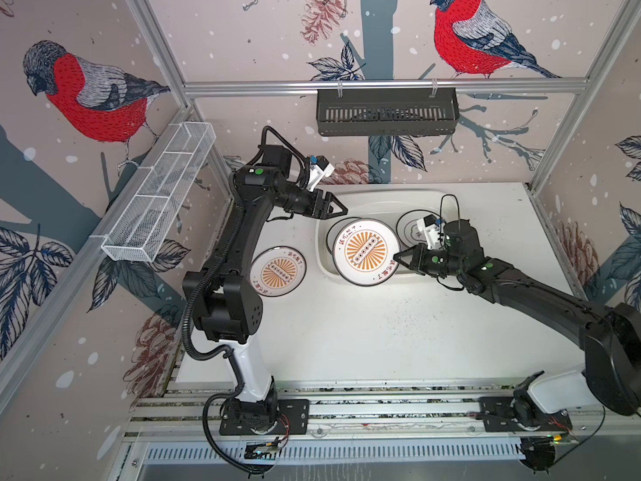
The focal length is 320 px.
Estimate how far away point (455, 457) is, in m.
0.706
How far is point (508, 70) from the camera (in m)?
0.934
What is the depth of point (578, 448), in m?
0.704
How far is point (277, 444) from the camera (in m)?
0.722
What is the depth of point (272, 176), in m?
0.604
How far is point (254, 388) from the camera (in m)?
0.616
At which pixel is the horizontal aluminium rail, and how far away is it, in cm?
(128, 84), 77.1 cm
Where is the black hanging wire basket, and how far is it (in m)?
(357, 112), 1.080 m
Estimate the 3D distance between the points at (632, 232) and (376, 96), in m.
0.763
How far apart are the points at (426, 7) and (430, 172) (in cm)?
56.0
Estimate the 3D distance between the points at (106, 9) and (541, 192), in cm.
142.9
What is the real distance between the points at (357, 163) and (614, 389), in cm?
95.6
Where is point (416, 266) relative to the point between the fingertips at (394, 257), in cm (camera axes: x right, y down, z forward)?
4.2, 0.7, -10.4
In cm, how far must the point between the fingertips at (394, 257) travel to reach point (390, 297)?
18.3
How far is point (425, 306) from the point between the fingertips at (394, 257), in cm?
21.2
